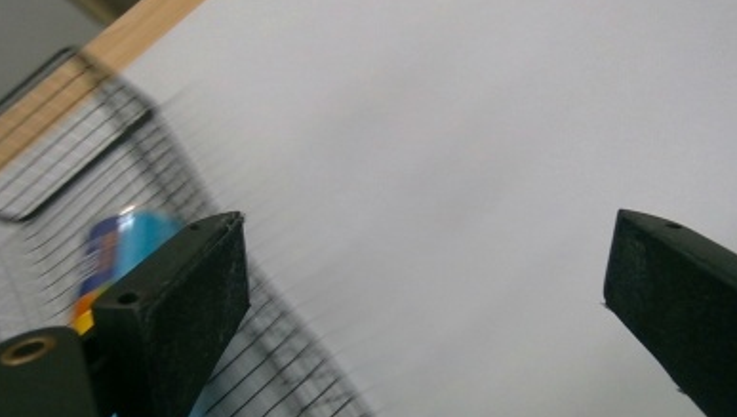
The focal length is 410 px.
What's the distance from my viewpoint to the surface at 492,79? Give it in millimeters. The surface at 492,79 sits about 265 millimeters away.
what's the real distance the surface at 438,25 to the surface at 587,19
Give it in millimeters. Looks like 96 millimeters.
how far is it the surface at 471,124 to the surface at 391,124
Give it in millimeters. Straight line: 53 millimeters.
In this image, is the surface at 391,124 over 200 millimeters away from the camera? Yes
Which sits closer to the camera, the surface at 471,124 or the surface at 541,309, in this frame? The surface at 541,309.
